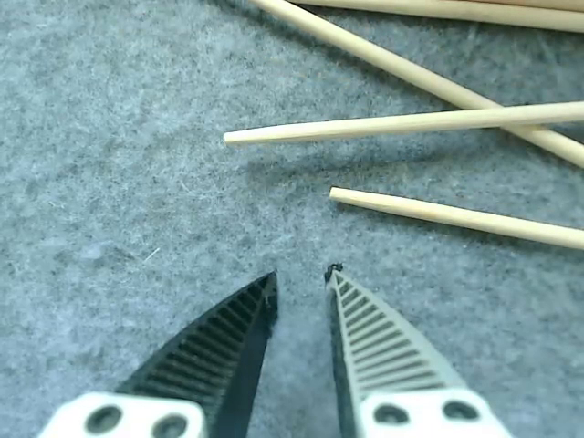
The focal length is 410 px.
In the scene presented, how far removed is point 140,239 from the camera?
0.147 meters

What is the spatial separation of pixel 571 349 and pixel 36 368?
0.579ft

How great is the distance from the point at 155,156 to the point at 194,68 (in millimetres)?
35

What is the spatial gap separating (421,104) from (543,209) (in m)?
0.050

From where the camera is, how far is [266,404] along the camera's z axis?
0.440ft

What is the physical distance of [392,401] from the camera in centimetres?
7.2

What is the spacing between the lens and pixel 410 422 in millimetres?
68

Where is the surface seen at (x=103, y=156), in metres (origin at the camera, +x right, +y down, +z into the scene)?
(-0.069, -0.023, 0.152)

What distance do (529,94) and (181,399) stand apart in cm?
13.2

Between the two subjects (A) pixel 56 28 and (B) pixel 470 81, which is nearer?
(B) pixel 470 81

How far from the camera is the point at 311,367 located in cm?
13.3

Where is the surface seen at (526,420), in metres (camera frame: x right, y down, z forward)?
(0.069, 0.059, 0.121)

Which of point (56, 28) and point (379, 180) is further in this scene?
point (56, 28)

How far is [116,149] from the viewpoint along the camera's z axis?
0.499 ft

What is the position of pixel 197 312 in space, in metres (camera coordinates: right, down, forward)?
(-0.032, 0.032, 0.141)

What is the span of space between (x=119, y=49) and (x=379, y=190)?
0.110 metres

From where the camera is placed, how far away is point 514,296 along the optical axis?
12.5 cm

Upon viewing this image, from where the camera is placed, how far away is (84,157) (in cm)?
15.4

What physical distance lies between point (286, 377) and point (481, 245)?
74 millimetres

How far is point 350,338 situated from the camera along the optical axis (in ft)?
0.318
